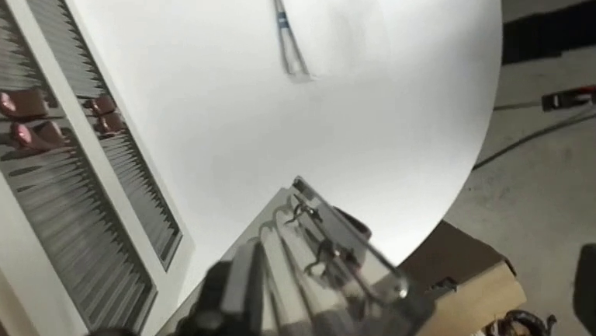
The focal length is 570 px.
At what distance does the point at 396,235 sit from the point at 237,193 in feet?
0.879

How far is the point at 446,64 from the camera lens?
3.021ft

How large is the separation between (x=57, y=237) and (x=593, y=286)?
359 millimetres

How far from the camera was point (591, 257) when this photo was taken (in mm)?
151

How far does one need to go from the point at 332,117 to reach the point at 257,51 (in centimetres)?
15.5

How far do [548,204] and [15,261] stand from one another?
175.2cm

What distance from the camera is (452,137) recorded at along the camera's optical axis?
92.8cm

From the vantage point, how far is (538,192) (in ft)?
5.864

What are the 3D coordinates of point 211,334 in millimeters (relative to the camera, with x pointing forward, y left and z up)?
(111, 17, -33)

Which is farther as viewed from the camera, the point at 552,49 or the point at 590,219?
the point at 590,219

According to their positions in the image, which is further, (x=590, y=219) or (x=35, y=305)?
(x=590, y=219)

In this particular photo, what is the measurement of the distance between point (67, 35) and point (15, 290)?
512mm

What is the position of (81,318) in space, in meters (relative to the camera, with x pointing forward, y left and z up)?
(0.376, 0.144, -0.100)

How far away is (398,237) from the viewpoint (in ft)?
3.055

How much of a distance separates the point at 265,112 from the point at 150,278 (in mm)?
399

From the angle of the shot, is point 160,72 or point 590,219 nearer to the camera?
point 160,72

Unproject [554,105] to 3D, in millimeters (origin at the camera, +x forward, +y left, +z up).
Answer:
(783, -352, 85)

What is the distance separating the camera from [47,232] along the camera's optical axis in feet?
1.290

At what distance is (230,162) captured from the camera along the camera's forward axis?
902 mm

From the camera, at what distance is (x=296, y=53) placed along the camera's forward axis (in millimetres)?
898

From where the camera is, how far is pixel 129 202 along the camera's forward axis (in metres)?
0.617

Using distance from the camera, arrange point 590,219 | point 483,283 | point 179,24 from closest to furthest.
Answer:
point 179,24, point 483,283, point 590,219

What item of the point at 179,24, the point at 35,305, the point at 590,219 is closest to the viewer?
the point at 35,305
